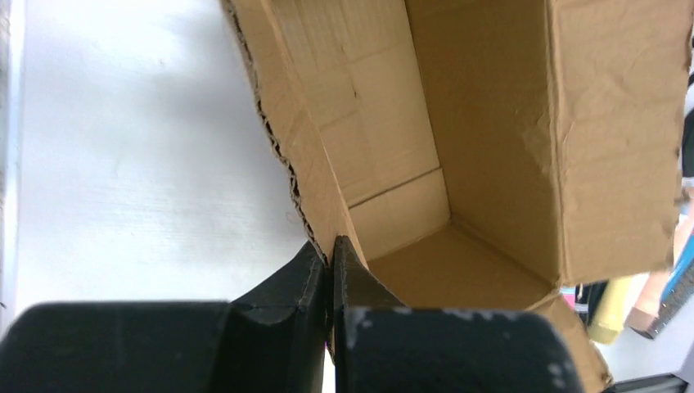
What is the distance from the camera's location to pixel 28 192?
23.1cm

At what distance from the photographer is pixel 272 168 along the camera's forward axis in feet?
0.950

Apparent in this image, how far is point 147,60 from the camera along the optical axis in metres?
0.236

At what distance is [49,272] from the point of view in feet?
0.815

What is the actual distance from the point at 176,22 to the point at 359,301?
242mm

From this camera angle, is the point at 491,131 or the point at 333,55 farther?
the point at 333,55

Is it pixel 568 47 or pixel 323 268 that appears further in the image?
pixel 568 47

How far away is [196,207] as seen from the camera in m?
0.275

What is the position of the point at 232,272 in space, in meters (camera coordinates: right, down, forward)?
(-0.095, 0.061, 0.301)

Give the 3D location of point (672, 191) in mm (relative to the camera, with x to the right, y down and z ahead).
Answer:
(190, -5, 203)

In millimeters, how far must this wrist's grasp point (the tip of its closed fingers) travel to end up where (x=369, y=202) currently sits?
177

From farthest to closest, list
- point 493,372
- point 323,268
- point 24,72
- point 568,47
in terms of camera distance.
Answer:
point 24,72 > point 568,47 > point 323,268 > point 493,372

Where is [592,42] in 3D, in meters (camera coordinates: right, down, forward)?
(0.127, -0.081, 0.179)

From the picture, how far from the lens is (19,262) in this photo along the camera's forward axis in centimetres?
24.0

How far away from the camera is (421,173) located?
1.068 feet

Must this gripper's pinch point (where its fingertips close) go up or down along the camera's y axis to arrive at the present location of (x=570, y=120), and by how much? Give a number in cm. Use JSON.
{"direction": "up", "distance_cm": 6.1}

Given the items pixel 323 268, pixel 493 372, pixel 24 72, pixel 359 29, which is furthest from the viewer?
pixel 359 29

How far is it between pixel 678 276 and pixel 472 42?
601 mm

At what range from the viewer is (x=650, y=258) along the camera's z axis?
218 millimetres

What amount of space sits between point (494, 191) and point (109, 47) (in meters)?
0.282

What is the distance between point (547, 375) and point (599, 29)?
21.1 cm

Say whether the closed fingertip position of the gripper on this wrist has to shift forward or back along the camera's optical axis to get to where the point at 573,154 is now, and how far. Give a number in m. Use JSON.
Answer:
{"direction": "forward", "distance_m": 0.051}

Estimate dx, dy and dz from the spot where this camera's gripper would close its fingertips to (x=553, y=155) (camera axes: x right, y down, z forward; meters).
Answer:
(0.126, -0.043, 0.054)

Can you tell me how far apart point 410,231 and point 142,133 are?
0.237m

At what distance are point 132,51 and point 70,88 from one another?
44 millimetres

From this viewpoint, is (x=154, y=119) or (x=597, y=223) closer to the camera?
(x=597, y=223)

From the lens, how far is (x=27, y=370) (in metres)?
0.029
